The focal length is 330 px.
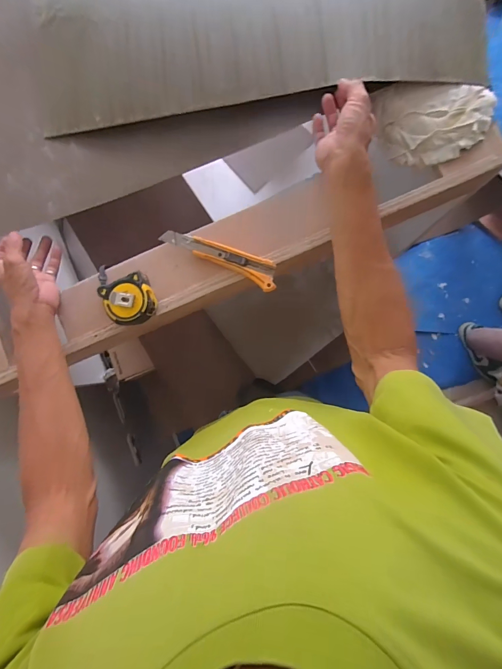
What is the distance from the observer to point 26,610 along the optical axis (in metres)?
0.244

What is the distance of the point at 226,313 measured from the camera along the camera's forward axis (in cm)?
76.3

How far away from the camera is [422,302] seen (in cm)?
143.1

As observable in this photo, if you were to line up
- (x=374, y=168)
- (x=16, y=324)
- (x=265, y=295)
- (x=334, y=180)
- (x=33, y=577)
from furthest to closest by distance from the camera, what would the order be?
(x=265, y=295) > (x=374, y=168) > (x=16, y=324) > (x=334, y=180) > (x=33, y=577)

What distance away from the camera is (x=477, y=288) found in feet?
4.563

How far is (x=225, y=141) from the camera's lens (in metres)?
0.512

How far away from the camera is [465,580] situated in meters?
0.157

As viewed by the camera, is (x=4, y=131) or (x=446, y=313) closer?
(x=4, y=131)

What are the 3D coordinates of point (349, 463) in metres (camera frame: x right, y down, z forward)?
(0.073, 0.096, 0.246)

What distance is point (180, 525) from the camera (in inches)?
9.57

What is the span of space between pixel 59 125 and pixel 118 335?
0.351 metres

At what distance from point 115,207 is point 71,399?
23.97 inches

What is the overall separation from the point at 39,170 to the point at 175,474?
20.81 inches

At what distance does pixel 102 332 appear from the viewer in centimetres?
48.6

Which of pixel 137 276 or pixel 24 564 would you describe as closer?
pixel 24 564

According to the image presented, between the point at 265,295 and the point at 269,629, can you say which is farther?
the point at 265,295

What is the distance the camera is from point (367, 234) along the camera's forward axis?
38.8cm

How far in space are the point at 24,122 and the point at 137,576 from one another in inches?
25.75

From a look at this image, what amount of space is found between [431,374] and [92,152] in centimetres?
144.0

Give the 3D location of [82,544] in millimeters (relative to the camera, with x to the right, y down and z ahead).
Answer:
(-170, 211, 333)

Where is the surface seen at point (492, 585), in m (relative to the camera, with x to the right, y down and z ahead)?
(0.113, 0.118, 0.155)

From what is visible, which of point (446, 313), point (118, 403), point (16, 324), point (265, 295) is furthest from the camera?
point (446, 313)

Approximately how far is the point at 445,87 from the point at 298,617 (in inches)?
24.51
